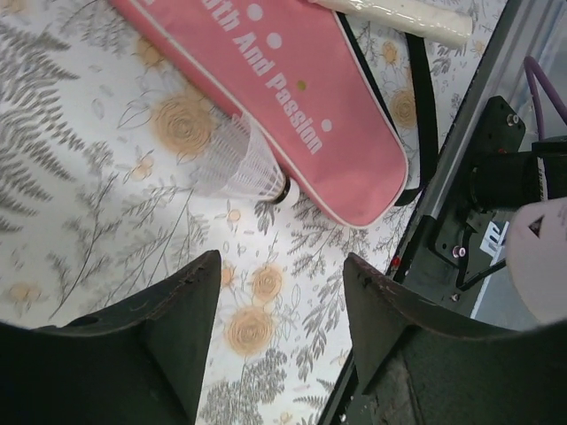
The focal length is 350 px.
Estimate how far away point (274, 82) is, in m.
0.266
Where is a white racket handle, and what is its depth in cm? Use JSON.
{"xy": [399, 13], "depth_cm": 29.2}
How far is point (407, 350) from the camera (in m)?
0.071
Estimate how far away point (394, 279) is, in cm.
36.6
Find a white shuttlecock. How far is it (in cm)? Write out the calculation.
Location: (240, 163)
Endpoints: (237, 198), (244, 119)
Size in pixels = √((244 − 237)² + (198 − 119)²) = 79 px
Physical size ≈ 5.4 cm
Distance from the camera = focal length × physical size ÷ size in pixels = 350 × 5.4 ÷ 79 = 23.9 cm
